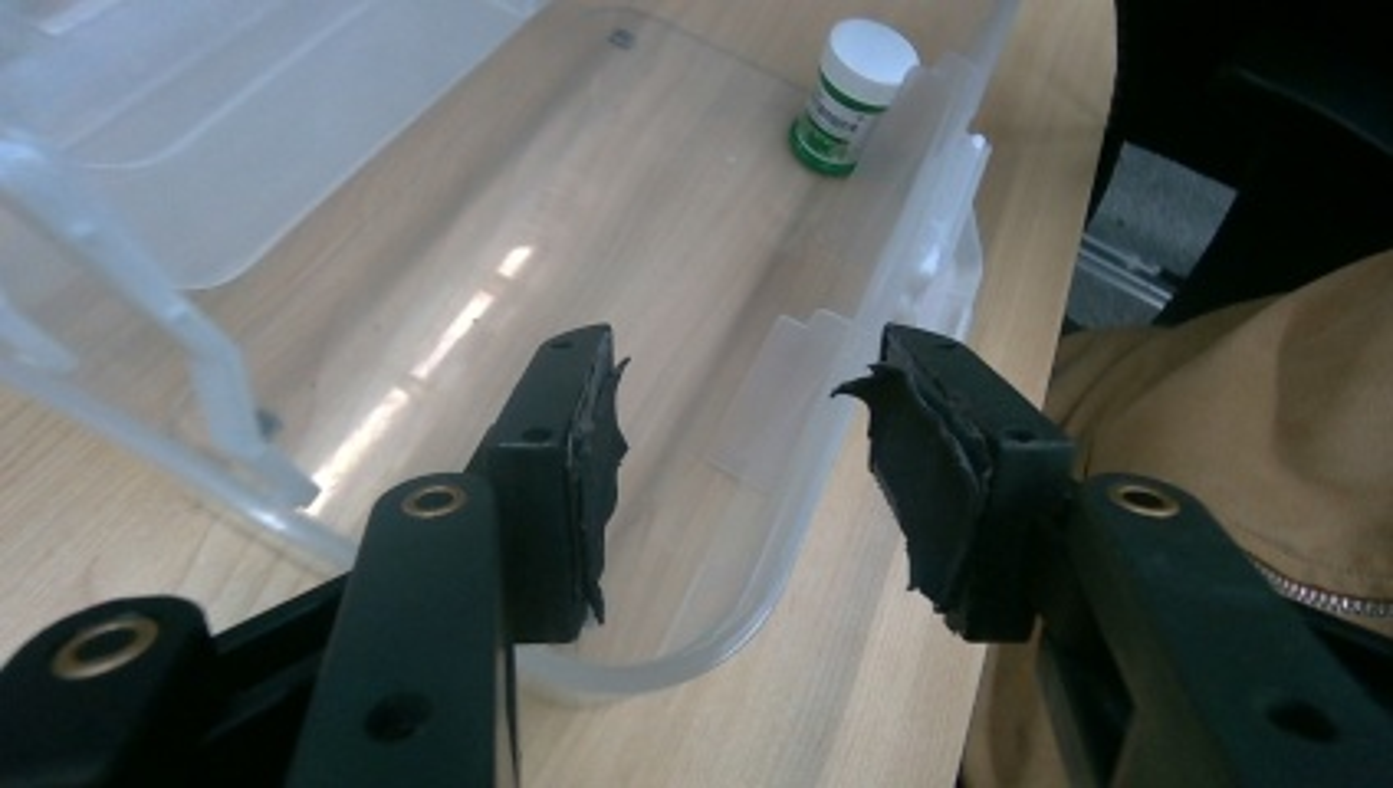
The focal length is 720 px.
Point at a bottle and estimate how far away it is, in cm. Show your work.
Position in the image: (868, 54)
Endpoints: (820, 79), (879, 115)
Apparent size = sqrt((879 - 820)^2 + (115 - 79)^2) = 69 px
Actual size: about 2.9 cm
Depth = focal length * actual size / apparent size = 720 * 2.9 / 69 = 30.3 cm
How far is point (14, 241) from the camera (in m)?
0.245
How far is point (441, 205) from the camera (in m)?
0.285
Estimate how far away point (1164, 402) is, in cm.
28.4
